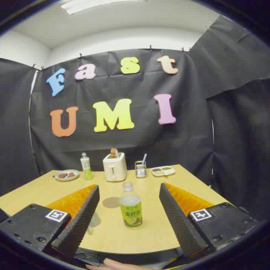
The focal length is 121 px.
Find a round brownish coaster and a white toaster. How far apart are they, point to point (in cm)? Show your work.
Round brownish coaster: pixel (111, 202), depth ~ 45.1 cm
White toaster: pixel (114, 167), depth ~ 68.1 cm
Difference across the image ~ 12.5 cm
Depth difference = 68.1 - 45.1 = 23.0 cm
Straight-line distance = sqrt(difference across the image**2 + depth difference**2) = sqrt(12.5**2 + 23.0**2) = 26.2 cm
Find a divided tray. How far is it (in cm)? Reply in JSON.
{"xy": [162, 171], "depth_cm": 75.6}
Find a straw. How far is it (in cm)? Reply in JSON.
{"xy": [144, 158], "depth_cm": 82.8}
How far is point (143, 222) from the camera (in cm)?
30.4
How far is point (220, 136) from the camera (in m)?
0.84
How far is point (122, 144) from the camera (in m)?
0.98
